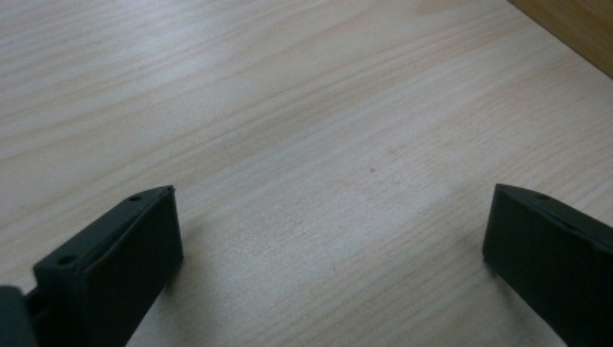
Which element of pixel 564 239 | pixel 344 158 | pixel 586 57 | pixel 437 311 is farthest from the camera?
pixel 586 57

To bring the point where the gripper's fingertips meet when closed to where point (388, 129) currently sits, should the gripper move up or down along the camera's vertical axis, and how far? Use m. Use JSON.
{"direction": "up", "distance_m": 0.025}

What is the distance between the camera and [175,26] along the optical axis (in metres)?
0.14

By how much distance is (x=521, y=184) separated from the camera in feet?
0.37

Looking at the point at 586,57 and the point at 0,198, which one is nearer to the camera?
the point at 0,198

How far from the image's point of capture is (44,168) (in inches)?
4.39

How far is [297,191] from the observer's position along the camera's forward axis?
0.11m

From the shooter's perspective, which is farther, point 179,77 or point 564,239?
point 179,77

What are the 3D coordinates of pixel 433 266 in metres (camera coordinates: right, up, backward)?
(0.040, -0.030, -0.100)

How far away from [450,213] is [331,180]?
0.04 metres

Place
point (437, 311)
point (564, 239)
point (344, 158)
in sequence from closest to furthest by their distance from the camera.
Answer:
point (564, 239), point (437, 311), point (344, 158)

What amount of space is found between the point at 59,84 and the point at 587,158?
0.21 meters

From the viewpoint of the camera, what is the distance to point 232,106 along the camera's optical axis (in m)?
0.12

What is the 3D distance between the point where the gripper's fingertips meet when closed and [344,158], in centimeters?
1.4

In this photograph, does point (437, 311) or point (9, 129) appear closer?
point (437, 311)

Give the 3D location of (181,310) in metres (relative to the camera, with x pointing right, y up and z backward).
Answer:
(-0.037, -0.040, -0.093)

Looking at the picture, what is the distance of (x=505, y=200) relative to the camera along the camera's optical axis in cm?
7.7

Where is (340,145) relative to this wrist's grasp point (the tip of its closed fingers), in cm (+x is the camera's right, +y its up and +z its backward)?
(0.3, 1.8, -0.5)

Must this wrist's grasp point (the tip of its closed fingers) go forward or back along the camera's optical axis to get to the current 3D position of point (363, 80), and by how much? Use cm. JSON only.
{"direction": "forward", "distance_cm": 1.9}

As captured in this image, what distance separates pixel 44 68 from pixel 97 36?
0.03 meters

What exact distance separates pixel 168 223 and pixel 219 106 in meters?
0.06

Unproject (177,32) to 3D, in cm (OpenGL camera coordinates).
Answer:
(-5.9, 6.5, -14.3)

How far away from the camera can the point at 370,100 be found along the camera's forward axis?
0.13 metres

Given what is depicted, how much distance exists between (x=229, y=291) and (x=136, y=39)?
0.12 metres

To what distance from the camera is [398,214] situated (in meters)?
0.11

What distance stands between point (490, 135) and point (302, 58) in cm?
8.3

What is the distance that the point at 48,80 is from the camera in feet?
0.42
